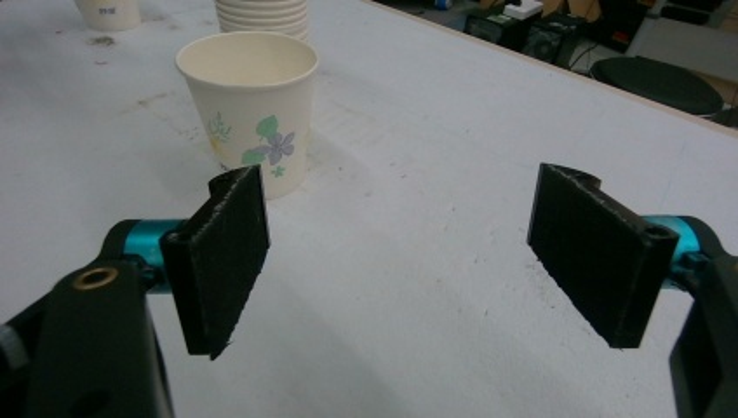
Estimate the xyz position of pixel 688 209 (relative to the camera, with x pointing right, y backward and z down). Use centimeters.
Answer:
(22.4, -26.3, 0.1)

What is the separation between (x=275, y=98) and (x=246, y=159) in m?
0.042

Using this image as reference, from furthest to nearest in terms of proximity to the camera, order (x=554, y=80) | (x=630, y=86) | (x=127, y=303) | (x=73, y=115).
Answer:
(x=630, y=86) > (x=554, y=80) > (x=73, y=115) > (x=127, y=303)

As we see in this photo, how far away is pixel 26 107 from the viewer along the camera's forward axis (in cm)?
29.0

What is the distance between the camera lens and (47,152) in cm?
25.3

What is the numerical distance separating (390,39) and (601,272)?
0.432m

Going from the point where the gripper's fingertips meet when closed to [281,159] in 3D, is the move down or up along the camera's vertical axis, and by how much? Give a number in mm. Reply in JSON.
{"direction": "up", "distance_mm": 35}

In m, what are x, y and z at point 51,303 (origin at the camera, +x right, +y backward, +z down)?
(-0.051, -0.061, 0.015)

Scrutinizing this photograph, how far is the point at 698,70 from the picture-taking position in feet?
4.747

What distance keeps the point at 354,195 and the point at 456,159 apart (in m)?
0.089

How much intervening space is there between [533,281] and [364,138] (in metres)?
0.159

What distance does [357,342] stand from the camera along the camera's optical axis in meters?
0.174

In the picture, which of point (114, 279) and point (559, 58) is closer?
point (114, 279)

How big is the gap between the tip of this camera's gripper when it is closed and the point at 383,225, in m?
0.117

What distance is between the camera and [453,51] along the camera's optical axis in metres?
0.439

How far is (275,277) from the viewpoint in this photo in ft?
0.642

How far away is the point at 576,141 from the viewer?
0.316m

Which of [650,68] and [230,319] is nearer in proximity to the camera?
[230,319]

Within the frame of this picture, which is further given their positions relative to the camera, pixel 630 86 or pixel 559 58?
pixel 559 58

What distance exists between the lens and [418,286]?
0.199 m

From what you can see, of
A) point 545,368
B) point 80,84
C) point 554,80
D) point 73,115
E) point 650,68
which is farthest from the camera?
point 650,68

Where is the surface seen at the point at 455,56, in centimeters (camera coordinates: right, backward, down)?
(9.8, -42.8, -17.2)

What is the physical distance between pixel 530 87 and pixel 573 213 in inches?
13.38

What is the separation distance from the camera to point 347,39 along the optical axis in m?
0.443

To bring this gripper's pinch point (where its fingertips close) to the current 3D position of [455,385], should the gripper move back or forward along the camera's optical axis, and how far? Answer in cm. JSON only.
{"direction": "forward", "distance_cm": 5.1}

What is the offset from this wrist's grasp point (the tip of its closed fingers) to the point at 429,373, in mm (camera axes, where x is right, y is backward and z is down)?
(18, -54, 66)

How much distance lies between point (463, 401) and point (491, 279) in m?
0.069
